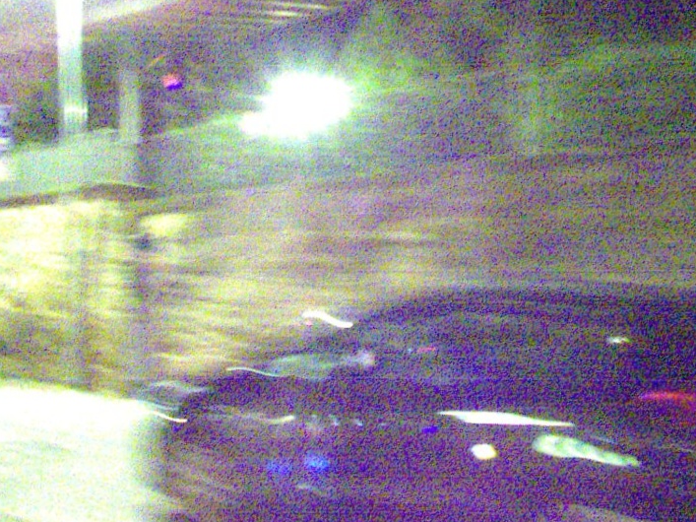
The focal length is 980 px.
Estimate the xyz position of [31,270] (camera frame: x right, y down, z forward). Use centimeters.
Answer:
(-435, 13, 1327)

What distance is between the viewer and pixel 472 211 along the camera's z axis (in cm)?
926

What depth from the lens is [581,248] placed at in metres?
8.58

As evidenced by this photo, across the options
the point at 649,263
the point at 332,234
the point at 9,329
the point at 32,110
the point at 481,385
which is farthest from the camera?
the point at 32,110

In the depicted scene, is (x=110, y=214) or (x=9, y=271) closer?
(x=110, y=214)

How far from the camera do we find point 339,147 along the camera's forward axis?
11.3 meters

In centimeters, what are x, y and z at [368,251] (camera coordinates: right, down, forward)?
(20, -9, 992)

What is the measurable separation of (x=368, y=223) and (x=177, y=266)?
2.79 meters

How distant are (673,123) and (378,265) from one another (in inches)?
123

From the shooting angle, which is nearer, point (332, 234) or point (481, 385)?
point (481, 385)

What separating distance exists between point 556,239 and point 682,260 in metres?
1.11

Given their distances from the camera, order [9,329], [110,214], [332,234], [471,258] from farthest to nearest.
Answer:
[9,329] → [110,214] → [332,234] → [471,258]

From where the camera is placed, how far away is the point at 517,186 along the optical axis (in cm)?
901

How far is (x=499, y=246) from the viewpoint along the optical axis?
29.7 ft

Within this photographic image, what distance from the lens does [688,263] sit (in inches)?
316

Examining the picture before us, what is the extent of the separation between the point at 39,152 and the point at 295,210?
598cm

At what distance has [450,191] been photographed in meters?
9.44

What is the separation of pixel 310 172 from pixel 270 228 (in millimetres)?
1905

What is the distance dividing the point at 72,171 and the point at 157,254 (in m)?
3.93

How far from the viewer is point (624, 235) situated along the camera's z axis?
27.3ft

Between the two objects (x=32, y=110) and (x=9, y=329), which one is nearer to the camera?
(x=9, y=329)

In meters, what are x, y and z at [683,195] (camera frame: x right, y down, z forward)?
(2.70, -0.51, 8.08)

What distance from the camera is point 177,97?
92.3ft
